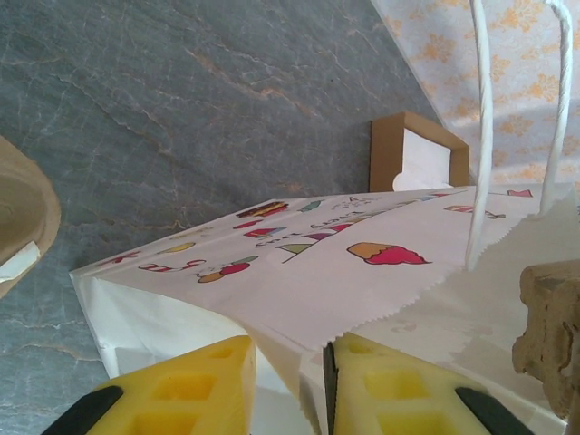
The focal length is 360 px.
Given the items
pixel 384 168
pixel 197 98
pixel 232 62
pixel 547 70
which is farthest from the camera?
pixel 547 70

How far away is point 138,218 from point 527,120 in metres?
0.702

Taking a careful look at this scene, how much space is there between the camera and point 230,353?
0.078m

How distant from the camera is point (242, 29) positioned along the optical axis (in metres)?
0.384

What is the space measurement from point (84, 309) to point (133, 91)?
183 mm

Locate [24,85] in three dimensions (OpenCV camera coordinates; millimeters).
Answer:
(-189, -96, 256)

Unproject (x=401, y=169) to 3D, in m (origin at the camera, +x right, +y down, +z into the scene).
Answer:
(0.157, -0.065, 0.481)

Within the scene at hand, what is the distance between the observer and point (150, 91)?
31.7cm

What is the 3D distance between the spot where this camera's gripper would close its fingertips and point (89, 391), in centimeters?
26.1

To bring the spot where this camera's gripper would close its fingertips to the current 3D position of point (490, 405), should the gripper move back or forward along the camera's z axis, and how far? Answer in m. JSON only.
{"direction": "back", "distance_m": 0.036}

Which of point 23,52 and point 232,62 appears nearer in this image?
point 23,52

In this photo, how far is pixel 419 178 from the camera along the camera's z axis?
22.58 inches

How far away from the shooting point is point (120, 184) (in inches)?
11.72

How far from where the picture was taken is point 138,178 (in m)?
0.307

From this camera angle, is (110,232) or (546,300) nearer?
(546,300)

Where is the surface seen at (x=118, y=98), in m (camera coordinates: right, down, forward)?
(-0.141, -0.101, 0.298)

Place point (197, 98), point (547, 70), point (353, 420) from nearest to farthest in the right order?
point (353, 420) → point (197, 98) → point (547, 70)

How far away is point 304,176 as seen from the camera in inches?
17.29

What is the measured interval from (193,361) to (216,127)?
31.4 centimetres

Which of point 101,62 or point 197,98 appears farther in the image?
point 197,98

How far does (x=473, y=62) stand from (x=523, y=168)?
287 mm

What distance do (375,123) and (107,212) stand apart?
0.390 m

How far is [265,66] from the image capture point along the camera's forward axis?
403 millimetres

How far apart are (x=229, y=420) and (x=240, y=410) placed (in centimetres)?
1.1

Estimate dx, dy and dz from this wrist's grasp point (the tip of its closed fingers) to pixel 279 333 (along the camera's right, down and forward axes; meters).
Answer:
(-0.003, -0.007, -0.008)

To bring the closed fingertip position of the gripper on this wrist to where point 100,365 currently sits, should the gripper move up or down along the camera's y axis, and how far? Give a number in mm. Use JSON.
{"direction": "down", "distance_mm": 83}

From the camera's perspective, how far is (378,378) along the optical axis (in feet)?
0.230
